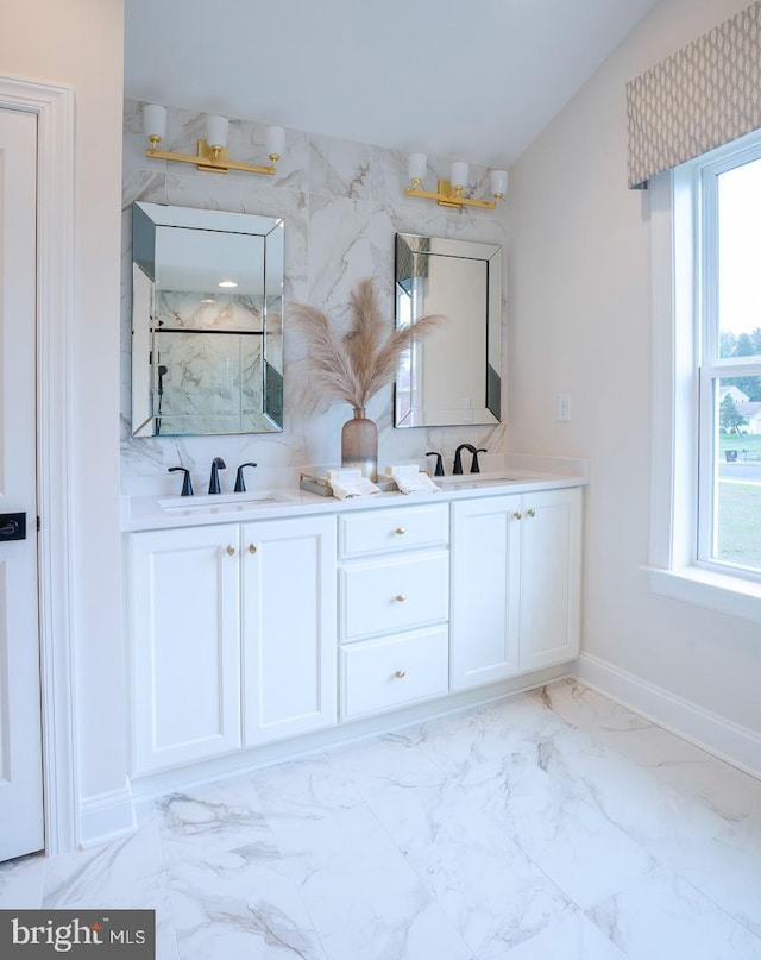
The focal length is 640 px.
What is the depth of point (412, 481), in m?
2.379
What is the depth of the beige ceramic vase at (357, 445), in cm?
248.2
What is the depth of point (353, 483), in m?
2.246
